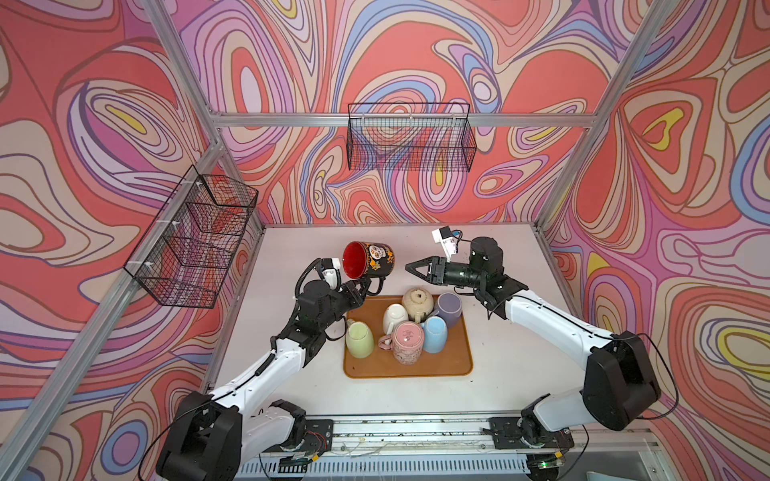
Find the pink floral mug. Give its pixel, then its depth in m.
(406, 338), 0.798 m
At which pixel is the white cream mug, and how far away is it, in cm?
(392, 315), 85.3 cm
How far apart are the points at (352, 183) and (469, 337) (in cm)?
68.7
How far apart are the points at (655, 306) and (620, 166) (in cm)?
39.7
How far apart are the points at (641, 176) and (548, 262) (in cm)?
43.3
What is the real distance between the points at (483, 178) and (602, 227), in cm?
41.7
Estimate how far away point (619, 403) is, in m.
0.42
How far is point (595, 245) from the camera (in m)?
0.94
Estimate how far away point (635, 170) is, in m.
0.79
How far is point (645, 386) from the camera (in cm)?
44.8
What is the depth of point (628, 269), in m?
0.81
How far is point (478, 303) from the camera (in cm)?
99.5
